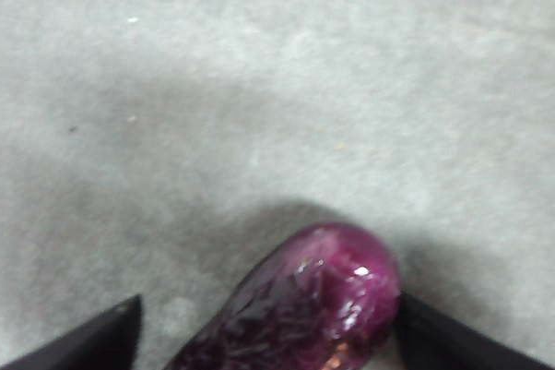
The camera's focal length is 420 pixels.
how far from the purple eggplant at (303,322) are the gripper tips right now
2.6 cm
